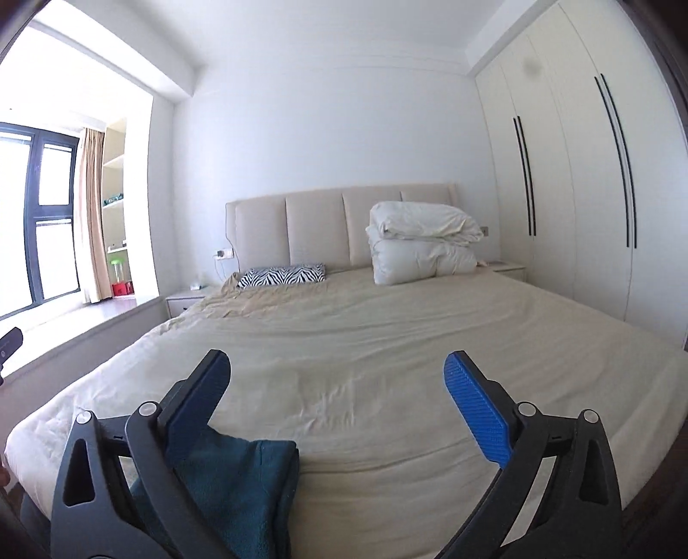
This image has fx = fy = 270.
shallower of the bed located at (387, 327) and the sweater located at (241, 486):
the sweater
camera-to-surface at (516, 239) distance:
7 feet
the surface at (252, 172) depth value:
7 feet
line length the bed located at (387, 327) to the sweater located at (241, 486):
2 feet
